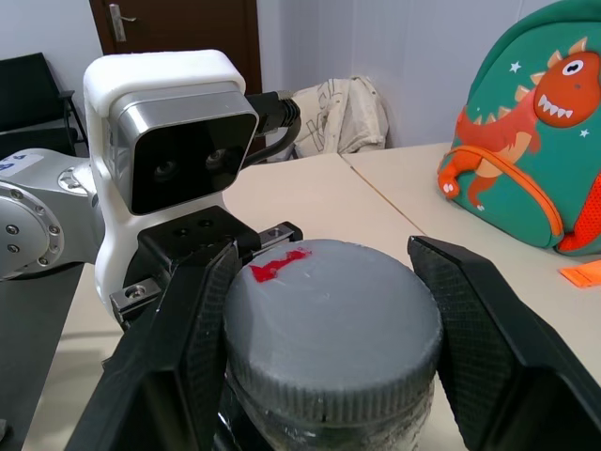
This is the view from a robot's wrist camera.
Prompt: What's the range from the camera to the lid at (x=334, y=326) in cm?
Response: It's 7.3 cm away.

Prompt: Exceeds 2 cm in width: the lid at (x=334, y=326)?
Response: yes

